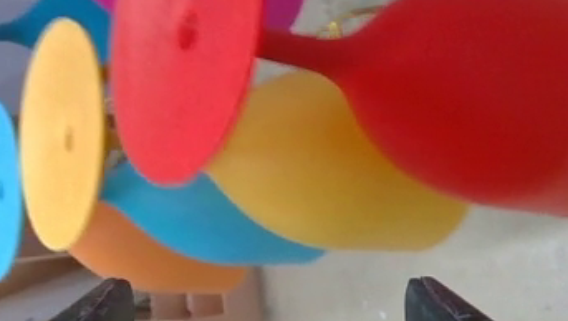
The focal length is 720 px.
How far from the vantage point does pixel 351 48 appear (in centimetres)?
20.1

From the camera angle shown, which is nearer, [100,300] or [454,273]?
[100,300]

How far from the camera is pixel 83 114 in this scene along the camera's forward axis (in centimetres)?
22.1

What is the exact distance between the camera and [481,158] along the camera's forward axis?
21.0cm

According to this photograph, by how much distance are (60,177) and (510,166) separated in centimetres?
14.2

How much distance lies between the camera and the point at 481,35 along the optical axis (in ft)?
0.668

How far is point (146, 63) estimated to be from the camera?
0.184 meters

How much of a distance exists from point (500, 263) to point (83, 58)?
1.193 feet

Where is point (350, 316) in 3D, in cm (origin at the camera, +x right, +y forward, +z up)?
(5.7, 61.7, -13.6)

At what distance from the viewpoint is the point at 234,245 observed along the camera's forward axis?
13.38 inches

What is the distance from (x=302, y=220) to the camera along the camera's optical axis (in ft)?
0.904

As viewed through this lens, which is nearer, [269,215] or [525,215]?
[269,215]

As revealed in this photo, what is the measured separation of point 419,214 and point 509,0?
0.335ft

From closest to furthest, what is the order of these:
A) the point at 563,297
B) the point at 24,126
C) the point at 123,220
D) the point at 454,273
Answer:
the point at 24,126
the point at 123,220
the point at 563,297
the point at 454,273

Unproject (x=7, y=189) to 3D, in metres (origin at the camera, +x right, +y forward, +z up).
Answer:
(-0.111, 0.286, -0.012)

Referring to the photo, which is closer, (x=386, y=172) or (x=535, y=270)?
(x=386, y=172)

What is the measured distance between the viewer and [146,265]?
39.6cm

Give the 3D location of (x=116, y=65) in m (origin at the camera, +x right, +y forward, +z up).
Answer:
(-0.045, 0.196, 0.025)

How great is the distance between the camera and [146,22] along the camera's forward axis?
0.186 meters

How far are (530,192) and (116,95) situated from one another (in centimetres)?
12.8

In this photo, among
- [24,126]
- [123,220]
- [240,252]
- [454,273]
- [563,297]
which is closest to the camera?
[24,126]

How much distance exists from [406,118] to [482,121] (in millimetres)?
21
